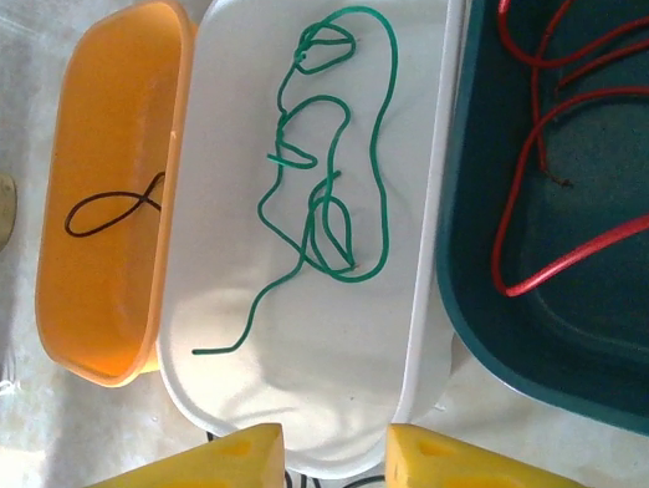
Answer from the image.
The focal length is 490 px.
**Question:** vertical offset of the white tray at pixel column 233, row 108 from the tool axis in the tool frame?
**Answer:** 0.027 m up

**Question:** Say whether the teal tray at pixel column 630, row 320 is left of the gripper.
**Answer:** No

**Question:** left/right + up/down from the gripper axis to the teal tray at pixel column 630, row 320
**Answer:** 0.119 m right and 0.033 m down

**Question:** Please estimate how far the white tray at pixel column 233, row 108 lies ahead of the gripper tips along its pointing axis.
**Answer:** 0.245 m

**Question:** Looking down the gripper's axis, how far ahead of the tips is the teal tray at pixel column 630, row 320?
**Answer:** 0.096 m

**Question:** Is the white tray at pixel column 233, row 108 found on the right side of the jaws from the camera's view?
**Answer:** No

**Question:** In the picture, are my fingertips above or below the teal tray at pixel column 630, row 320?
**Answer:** Below

